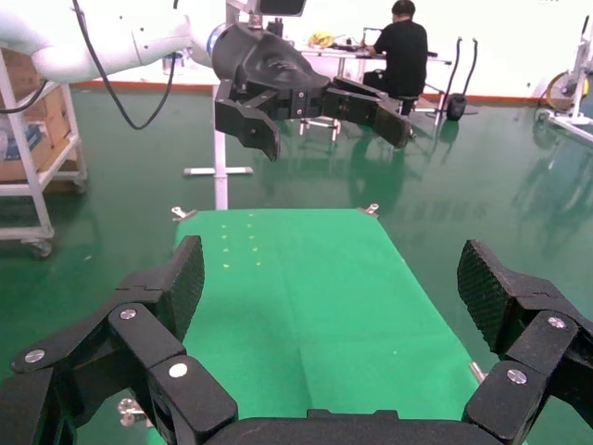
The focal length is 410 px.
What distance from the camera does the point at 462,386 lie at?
741 millimetres

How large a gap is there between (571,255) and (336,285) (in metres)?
2.120

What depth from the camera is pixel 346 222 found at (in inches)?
48.19

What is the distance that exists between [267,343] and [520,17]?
17.020ft

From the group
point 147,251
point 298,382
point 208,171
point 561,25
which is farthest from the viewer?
point 561,25

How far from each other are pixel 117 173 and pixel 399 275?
2486 mm

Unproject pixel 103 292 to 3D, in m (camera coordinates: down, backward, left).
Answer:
(0.320, -1.860, 0.880)

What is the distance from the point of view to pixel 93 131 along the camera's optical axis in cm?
362.1

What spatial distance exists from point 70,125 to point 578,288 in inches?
119.29

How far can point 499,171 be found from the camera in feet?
11.087

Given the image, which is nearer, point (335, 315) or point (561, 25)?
point (335, 315)

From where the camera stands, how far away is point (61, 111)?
2326 mm

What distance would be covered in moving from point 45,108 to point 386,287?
2.051 meters

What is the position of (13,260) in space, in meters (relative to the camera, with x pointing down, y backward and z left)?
(0.192, -2.035, 1.408)

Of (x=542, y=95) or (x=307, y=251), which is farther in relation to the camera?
(x=542, y=95)

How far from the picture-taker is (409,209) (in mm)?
2813

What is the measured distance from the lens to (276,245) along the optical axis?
111.9 centimetres

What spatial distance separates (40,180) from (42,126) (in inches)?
13.79

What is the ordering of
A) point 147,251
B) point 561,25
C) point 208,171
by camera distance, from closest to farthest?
1. point 147,251
2. point 208,171
3. point 561,25

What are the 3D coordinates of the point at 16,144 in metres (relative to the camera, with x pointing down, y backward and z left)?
(-0.358, -1.874, 1.280)

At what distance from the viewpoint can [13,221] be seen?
2182mm

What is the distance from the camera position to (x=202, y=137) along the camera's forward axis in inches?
140.22

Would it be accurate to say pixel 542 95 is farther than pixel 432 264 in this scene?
Yes
